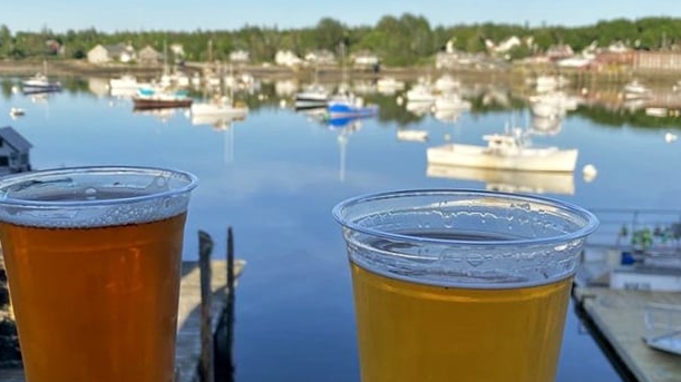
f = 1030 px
**Question:** How far off is the pale golden beer near (x=458, y=365) from whoever took this picture? Round it.
**Answer:** Estimated at 0.37 meters.

**Question:** Looking at this photo, what's the depth of the rolled cup rim near (x=467, y=197)? Round it.
**Answer:** That's 0.39 meters.

**Question:** What distance separates the rolled cup rim near (x=467, y=197) from the surface at (x=143, y=238)? Round it.
**Answer:** About 0.12 meters, straight-line.

**Question:** What is the distance between the camera and the surface at (x=103, y=325)? Round it.
**Answer:** 0.39 meters or so.

**Question:** Estimate the camera's range to the surface at (x=40, y=290). Round it.
**Answer:** Close to 0.39 meters.

**Question:** Please tell me the depth of the surface at (x=143, y=238) as seen from the camera. Round it.
**Answer:** Looks like 0.39 meters.

